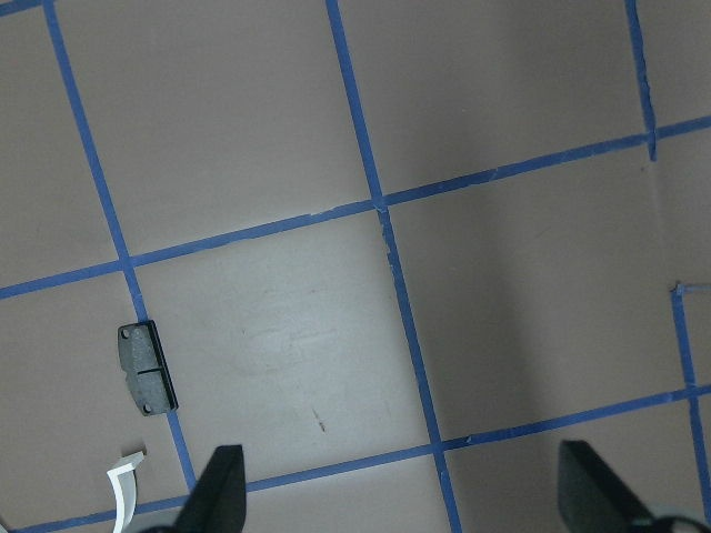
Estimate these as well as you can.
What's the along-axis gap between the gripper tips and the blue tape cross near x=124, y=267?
Close to 31.7 centimetres.
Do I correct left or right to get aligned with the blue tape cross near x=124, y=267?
Left!
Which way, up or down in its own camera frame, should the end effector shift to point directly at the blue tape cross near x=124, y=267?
It has to go up to point at the blue tape cross near x=124, y=267.
